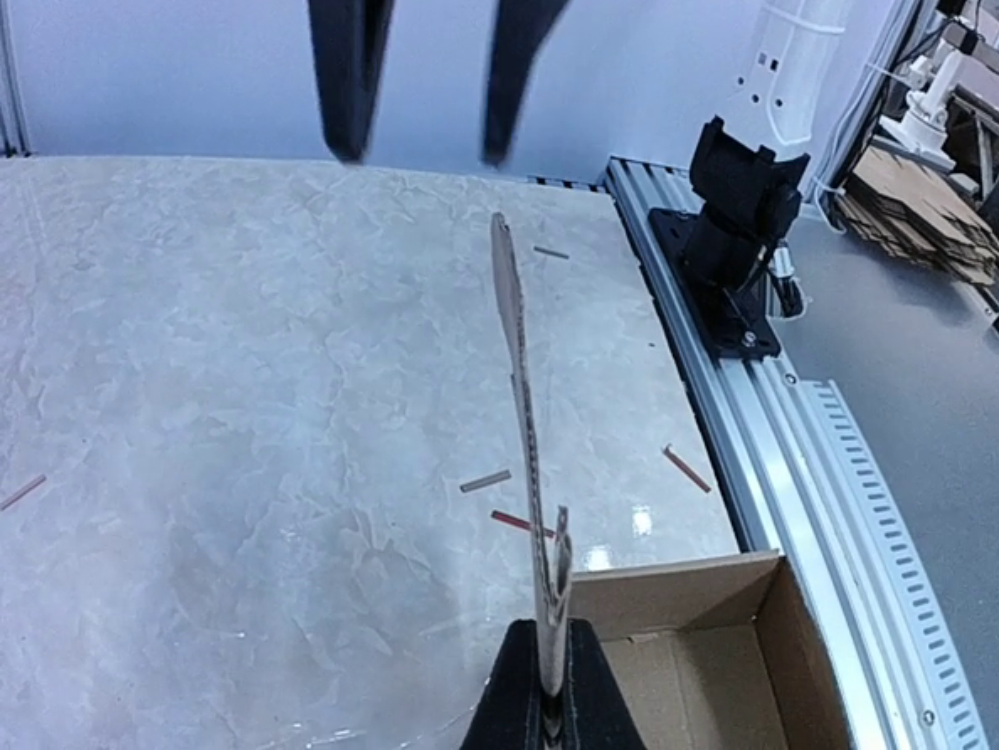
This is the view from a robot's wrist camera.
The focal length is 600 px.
Sideways, where's the box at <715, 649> compared to the fingertips?
=> 8.8 cm right
How far are the tips of the gripper jaws from the thin stick at <681, 464>?
=> 29.1 cm
By how much should the gripper move forward to bring its tips level with the box?
=> 10.8 cm
In its own camera frame, must the tool tip rise or drop to point straight at the box?
=> Down
